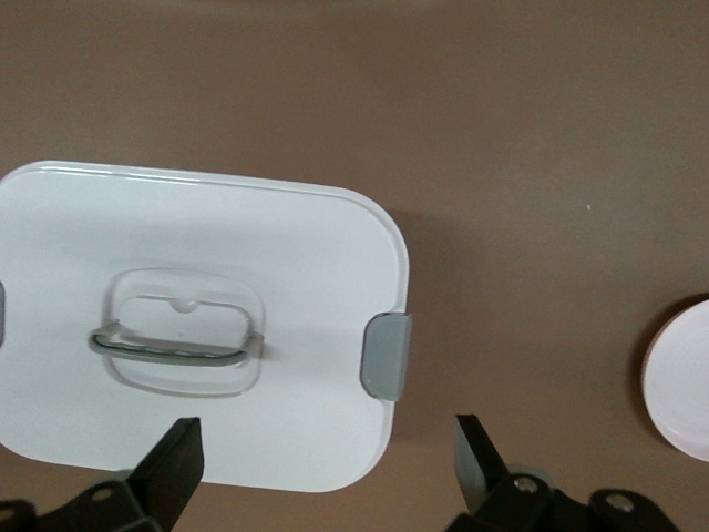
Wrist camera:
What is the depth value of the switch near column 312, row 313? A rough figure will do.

I can't answer that: there isn't a switch in the photo.

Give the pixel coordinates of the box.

column 198, row 324

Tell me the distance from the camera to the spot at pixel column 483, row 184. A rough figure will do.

Close to 455 millimetres.

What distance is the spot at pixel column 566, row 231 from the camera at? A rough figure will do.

Roughly 456 millimetres from the viewpoint.

